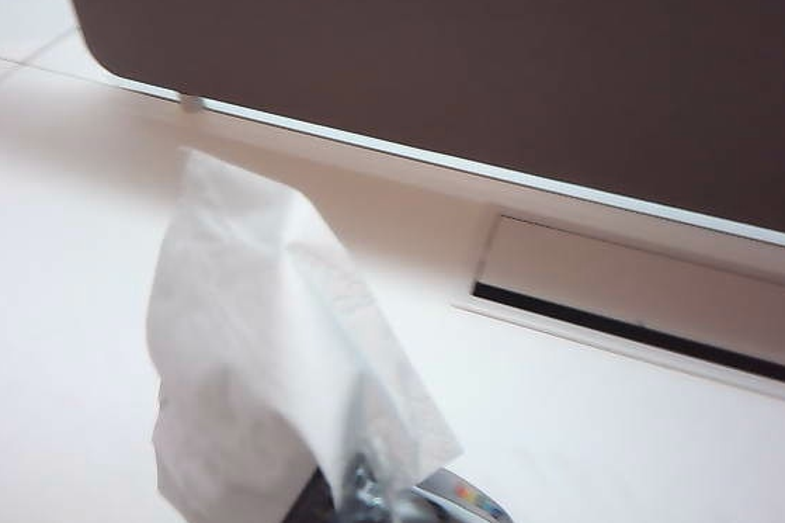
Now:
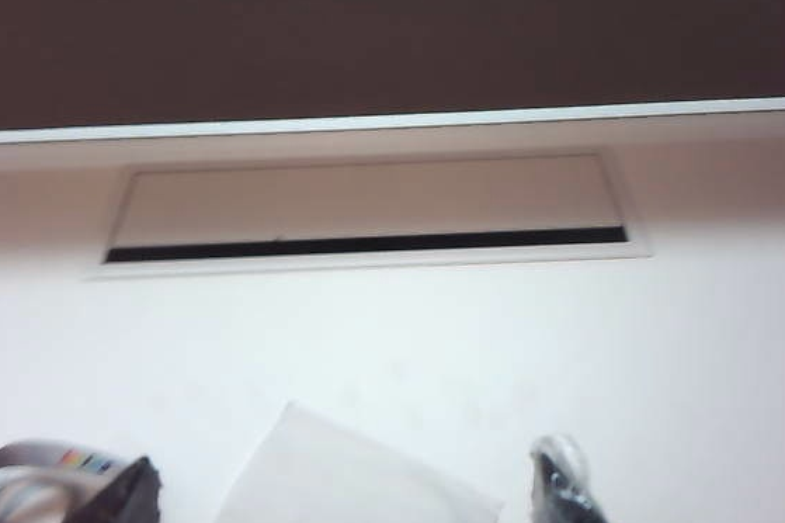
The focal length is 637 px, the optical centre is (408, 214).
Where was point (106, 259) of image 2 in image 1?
[473, 291]
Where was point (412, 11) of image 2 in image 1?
out of view
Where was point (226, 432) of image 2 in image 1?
[596, 517]
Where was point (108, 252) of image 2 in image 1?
[475, 285]
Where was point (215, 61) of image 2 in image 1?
[624, 138]
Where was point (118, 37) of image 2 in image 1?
[548, 94]
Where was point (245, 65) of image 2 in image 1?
[651, 149]
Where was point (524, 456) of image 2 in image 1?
out of view
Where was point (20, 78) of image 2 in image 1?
[438, 103]
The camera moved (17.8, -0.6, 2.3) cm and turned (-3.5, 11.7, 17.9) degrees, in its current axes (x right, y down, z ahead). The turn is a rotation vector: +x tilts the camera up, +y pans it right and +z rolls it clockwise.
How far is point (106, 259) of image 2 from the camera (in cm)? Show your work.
Match in image 1: (473, 291)
Lens distortion: small
With the camera's turn undone = (473, 291) rotated by (3.5, -11.7, -17.9) degrees = (359, 249)
Disparity in x = 359 - 106 = 253 px
Pixels from centre = 359 - 408 = -49 px
Depth = (focal length × move right - pixels from centre × move ahead) / disparity = (637 × 17.8 - (-49) × 2.3) / 253 = (11338.6 - (-112.7)) / 253 = 11451.3 / 253 = 45.3 cm
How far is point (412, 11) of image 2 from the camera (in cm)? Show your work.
Match in image 1: out of view, so can't triangulate
Depth ≈ 45.4 cm
